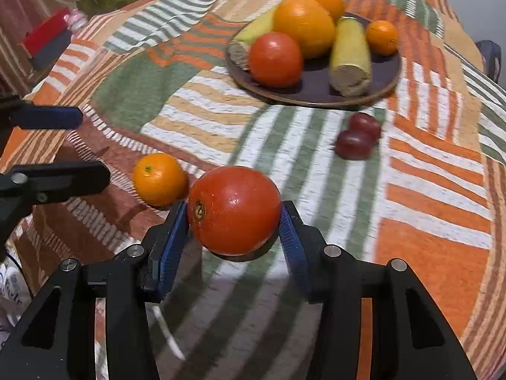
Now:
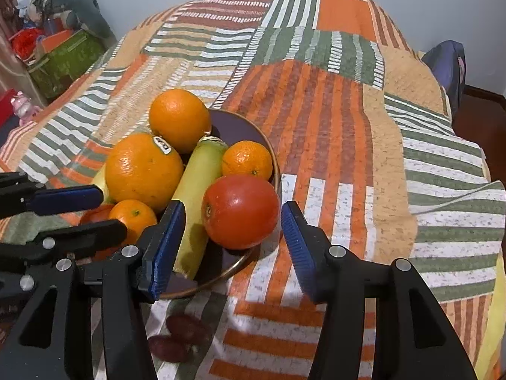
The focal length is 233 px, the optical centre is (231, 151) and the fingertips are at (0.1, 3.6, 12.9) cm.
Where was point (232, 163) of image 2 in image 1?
[378, 30]
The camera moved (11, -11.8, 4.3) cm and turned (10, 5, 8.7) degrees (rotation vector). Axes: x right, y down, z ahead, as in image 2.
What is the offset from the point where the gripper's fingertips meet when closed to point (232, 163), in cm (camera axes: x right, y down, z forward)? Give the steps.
In image 1: (378, 30)
Lens distortion: too large to triangulate
Depth ≈ 16.2 cm
Right of the camera = (x - centre x) * depth / focal length = (232 - 231) * 16.2 / 233 = 0.1 cm
Down from the camera = (y - centre y) * depth / focal length = (163 - 151) * 16.2 / 233 = 0.8 cm
Offset = (right, down, depth) - fingertips = (0.1, 0.8, 16.2) - (0.1, 3.6, 12.9) = (0.0, -2.8, 3.3) cm
Between the fingers? no
